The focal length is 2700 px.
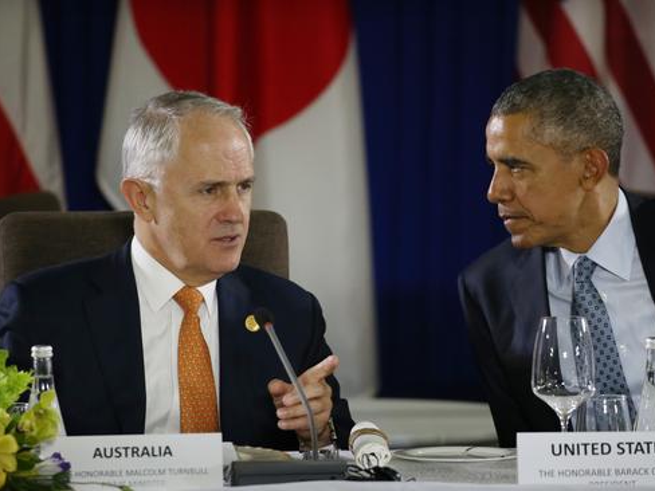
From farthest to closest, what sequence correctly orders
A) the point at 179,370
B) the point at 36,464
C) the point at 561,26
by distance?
the point at 561,26
the point at 179,370
the point at 36,464

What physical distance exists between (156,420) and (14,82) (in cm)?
369

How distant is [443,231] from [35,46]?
1653 millimetres

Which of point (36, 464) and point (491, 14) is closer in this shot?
point (36, 464)

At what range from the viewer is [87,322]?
6.08 m

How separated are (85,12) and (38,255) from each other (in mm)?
3178

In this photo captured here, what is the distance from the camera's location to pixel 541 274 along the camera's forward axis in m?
6.72

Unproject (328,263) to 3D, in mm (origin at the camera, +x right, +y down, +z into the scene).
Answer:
(2, 66, 9915)

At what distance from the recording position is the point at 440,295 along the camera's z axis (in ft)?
32.8

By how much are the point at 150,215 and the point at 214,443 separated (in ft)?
6.95

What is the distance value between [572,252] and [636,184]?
2.99m

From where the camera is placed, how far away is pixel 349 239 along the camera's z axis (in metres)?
9.94

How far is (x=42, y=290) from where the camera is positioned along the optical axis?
6.14 metres

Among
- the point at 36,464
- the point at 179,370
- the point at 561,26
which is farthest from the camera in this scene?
the point at 561,26

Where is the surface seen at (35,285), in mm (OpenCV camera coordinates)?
(-663, 90, 6155)

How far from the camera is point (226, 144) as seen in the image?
6164 mm

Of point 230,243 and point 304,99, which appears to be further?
point 304,99

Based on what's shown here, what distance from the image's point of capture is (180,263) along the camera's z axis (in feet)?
20.2

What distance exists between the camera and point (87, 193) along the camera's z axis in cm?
965

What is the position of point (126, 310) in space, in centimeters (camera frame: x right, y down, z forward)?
(-45, 15, 613)

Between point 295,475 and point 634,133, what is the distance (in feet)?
18.4

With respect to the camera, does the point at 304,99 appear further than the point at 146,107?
Yes

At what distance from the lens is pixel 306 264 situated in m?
9.89
